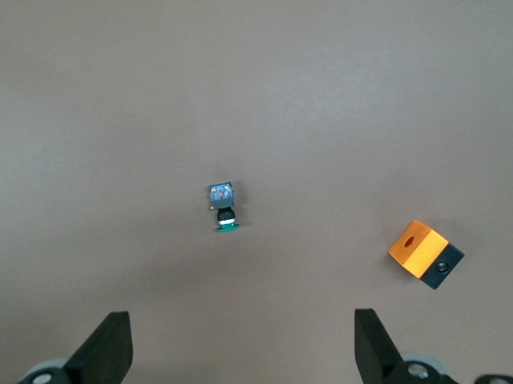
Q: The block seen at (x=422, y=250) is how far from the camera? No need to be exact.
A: 57 cm
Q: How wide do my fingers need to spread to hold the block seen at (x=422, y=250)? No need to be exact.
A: 9 cm
